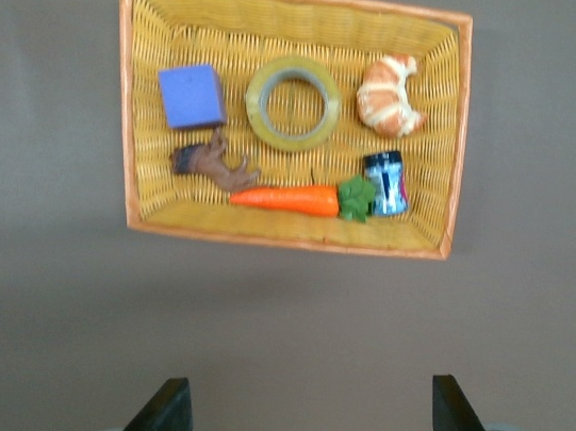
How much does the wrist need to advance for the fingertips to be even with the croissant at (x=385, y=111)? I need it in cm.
35.2 cm
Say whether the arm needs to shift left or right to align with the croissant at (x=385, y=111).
right
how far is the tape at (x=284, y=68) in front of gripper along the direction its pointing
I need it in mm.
345 mm
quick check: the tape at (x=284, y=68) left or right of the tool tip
left
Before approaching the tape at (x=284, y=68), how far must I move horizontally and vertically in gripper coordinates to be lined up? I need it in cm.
5.0 cm to the left, 21.4 cm up
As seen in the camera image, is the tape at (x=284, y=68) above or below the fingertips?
above
